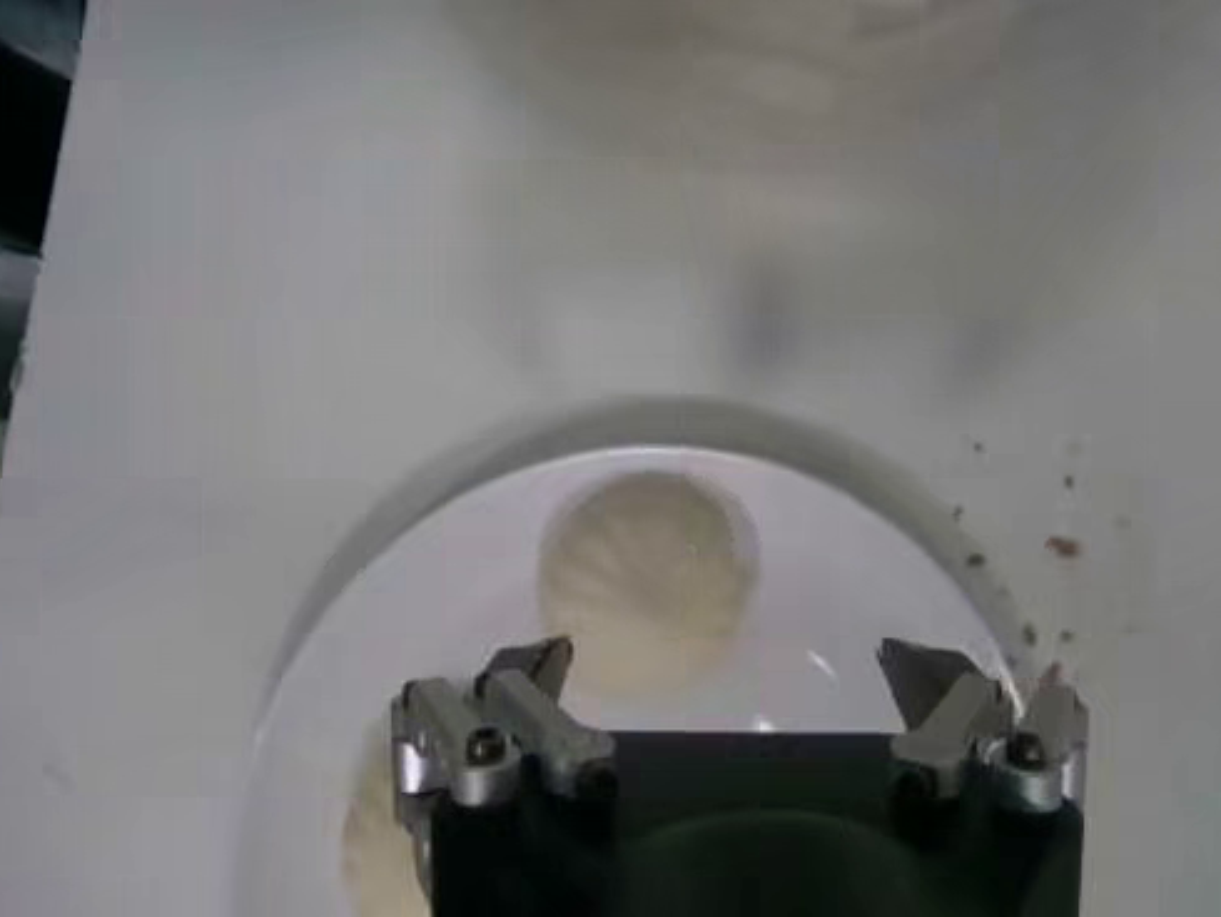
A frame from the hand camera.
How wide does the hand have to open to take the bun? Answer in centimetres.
~8.7 centimeters

